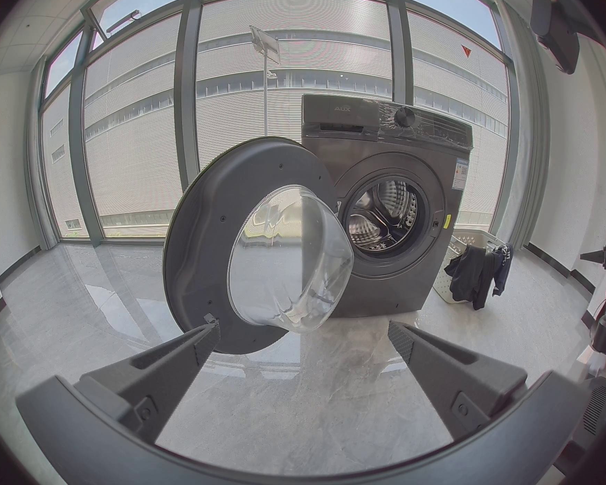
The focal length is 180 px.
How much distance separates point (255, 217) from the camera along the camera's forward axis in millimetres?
265

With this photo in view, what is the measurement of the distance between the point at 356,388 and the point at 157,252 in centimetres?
165.3

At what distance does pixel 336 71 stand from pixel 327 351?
5.146 ft

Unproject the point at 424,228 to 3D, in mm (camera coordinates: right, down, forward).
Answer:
(437, -45, 574)

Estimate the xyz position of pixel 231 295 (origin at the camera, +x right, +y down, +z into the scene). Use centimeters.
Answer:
(-11.2, 8.3, 26.4)

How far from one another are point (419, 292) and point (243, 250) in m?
0.783

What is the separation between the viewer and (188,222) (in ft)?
0.655

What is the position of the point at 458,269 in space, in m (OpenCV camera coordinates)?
(0.721, 0.133, 0.673)

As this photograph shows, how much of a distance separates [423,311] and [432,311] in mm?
56

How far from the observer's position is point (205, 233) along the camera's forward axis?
0.682 feet

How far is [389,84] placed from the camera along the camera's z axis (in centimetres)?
90.5

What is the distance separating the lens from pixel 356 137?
44.0 centimetres

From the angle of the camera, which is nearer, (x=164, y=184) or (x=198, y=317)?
(x=198, y=317)

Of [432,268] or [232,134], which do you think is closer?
[432,268]

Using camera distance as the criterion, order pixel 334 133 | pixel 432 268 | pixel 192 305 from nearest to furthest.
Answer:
pixel 192 305 < pixel 334 133 < pixel 432 268

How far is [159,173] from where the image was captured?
113.6 cm

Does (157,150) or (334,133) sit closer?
(334,133)

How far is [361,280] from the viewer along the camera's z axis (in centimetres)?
66.6

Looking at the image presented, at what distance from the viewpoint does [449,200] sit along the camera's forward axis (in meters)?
0.517

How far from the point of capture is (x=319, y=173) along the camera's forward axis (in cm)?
37.4

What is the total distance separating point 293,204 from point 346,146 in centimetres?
27.3

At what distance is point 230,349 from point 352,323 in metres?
0.608

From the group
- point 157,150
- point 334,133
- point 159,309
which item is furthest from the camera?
point 157,150
